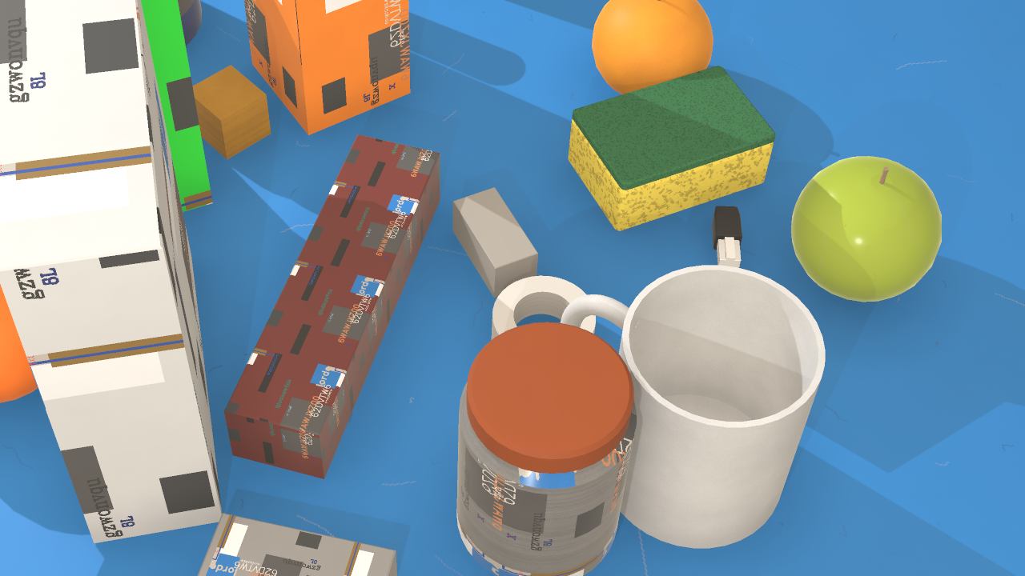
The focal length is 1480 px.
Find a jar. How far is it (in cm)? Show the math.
Pixel: (544, 450)
Edges: (458, 447), (631, 451)
Span in the image = √((631 − 458)² + (451 − 447)²) = 173 px
True span ≈ 7.4 cm
Distance from the camera = focal length × true span / span in the image = 1480 × 7.4 / 173 = 63.3 cm
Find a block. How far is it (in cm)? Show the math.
Pixel: (231, 111)
Edges: (210, 76), (251, 145)
Span in the image = √((251 − 210)² + (145 − 76)²) = 80 px
True span ≈ 4.5 cm
Distance from the camera = focal length × true span / span in the image = 1480 × 4.5 / 80 = 83.2 cm
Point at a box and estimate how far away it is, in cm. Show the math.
Pixel: (335, 309)
Edges: (285, 283), (387, 325)
Span in the image = √((387 − 285)² + (325 − 283)²) = 110 px
True span ≈ 5.7 cm
Distance from the camera = focal length × true span / span in the image = 1480 × 5.7 / 110 = 76.7 cm
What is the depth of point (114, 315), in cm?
57.3
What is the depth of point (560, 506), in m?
0.629
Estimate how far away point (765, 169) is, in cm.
84.8
